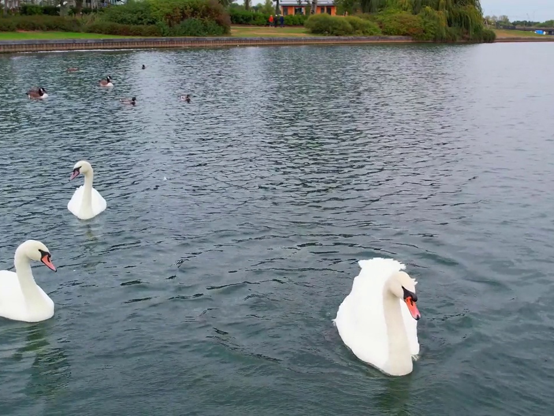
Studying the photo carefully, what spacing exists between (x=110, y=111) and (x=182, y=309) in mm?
21292

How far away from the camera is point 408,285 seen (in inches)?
320

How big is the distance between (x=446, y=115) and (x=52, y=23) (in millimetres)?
62941

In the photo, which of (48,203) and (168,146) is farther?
(168,146)

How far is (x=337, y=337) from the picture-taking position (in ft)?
32.0

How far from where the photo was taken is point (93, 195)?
15.4 m

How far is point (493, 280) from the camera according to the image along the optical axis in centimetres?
1166

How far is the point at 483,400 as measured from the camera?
27.4 feet

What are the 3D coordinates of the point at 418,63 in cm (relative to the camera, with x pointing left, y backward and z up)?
(-1190, -5759, 1219)

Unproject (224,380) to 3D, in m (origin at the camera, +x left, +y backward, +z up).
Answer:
(0.68, -8.87, -2.23)

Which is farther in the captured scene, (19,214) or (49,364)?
(19,214)

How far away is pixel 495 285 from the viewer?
37.6 feet

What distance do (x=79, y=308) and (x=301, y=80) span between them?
34.3 m

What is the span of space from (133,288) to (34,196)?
654 centimetres

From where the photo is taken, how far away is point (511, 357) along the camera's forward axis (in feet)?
30.5

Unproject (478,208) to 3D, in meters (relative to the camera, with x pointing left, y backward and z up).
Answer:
(-4.63, -15.64, -0.01)

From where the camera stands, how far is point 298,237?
13854 millimetres

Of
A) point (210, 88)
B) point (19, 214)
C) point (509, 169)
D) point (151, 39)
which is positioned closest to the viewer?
point (19, 214)

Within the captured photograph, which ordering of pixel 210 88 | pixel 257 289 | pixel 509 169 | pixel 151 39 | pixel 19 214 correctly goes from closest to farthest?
pixel 257 289, pixel 19 214, pixel 509 169, pixel 210 88, pixel 151 39

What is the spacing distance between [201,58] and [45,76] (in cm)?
1983

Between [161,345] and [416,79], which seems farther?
[416,79]

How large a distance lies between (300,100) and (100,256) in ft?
72.3

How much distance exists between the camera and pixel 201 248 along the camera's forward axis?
13.3 m
